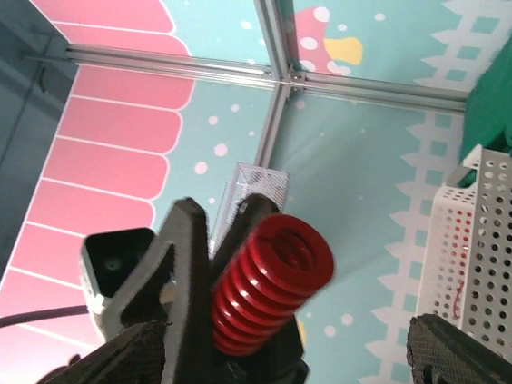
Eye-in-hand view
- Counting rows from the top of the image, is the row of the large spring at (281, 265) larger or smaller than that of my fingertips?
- smaller
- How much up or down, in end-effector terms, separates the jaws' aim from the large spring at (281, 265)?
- up 0.9 centimetres
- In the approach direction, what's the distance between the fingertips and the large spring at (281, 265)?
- 2.1 centimetres
